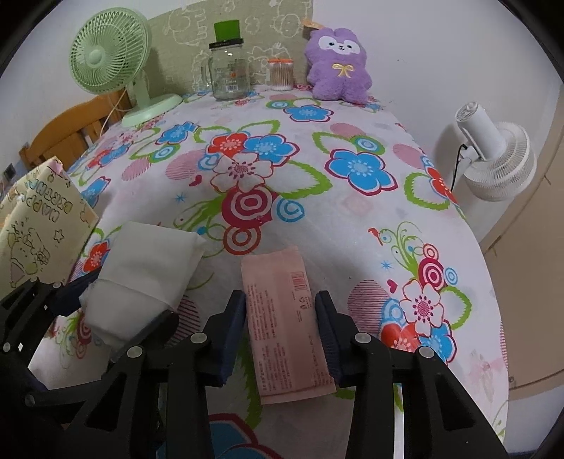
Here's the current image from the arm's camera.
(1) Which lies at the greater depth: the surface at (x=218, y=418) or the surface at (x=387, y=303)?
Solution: surface at (x=387, y=303)
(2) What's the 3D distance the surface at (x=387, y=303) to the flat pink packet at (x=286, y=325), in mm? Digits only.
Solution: 73
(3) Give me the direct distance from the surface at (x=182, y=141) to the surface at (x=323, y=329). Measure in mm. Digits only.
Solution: 308
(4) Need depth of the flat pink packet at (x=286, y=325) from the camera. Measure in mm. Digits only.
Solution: 108
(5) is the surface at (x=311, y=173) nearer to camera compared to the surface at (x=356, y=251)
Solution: No
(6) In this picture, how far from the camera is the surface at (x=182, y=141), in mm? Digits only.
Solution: 273
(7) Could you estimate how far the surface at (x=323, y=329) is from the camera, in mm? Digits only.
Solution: 96
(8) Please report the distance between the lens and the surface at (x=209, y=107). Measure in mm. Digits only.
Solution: 361
